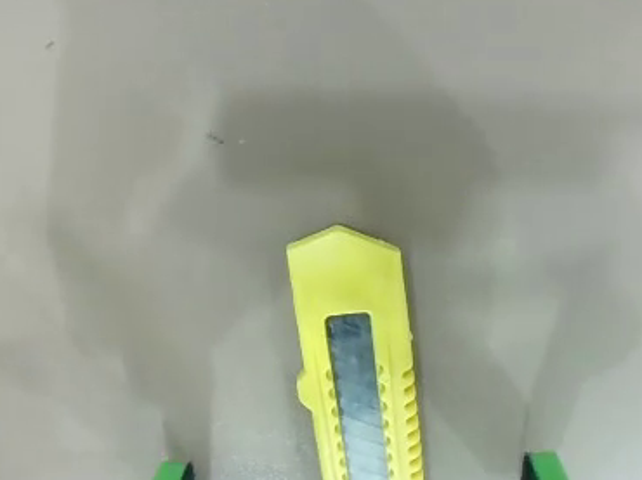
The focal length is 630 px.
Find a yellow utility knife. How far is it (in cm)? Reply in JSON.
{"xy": [358, 394], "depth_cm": 13.5}
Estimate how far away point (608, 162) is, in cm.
12.3
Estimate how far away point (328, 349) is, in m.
0.130
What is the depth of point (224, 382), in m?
0.142
